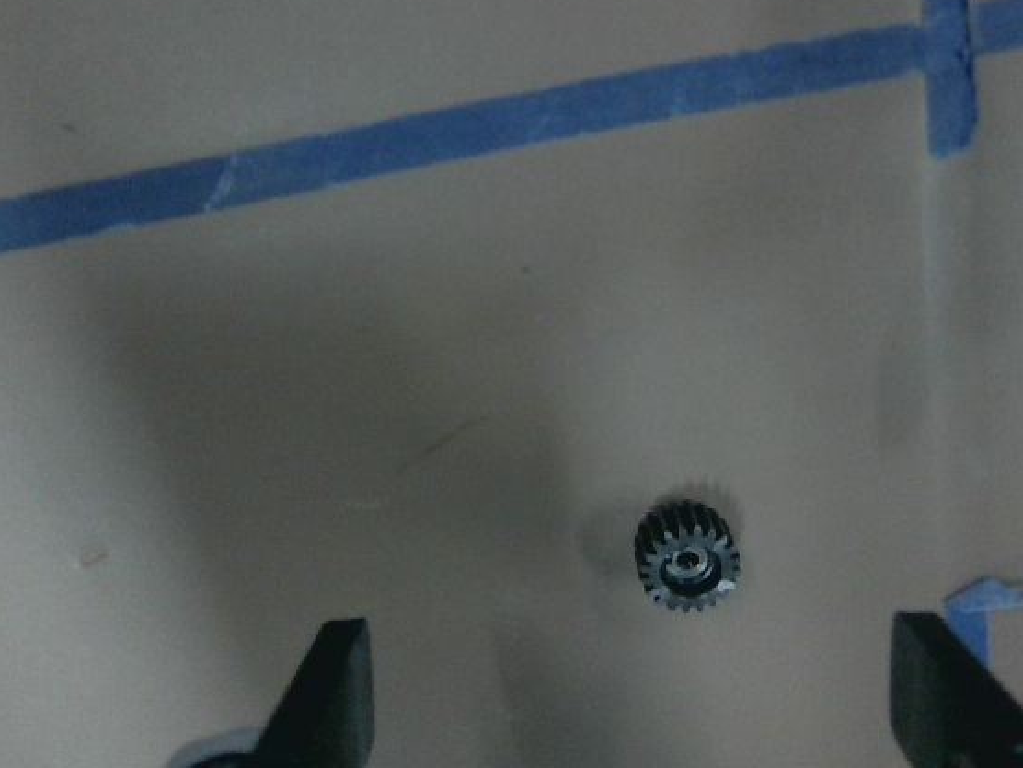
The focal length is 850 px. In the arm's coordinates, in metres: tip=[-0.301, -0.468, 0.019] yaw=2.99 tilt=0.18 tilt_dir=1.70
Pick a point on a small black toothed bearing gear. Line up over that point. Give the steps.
Small black toothed bearing gear: at (687, 555)
Spot straight below the gripper: (607, 545)
Gap right in the image ≈ 0.018 m
Gap up in the image ≈ -0.002 m
Image right, in the arm's axes = (cos(yaw), sin(yaw)) = (cos(2.99), sin(2.99)) = (-0.989, 0.151)
Image up, in the arm's axes = (-sin(yaw), cos(yaw)) = (-0.151, -0.989)
Move = gap right × image right + gap up × image up = 0.018 × (-0.989, 0.151) + (-0.002) × (-0.151, -0.989) = (-0.017, 0.005) m
Goal = tip + move = (-0.301, -0.468) + (-0.017, 0.005) = (-0.318, -0.463) m
Length of the move = √((-0.017)² + 0.005²) = 0.018 m
Lined up before the move (within 0.02 m)? 0.018 < 0.02, so yes
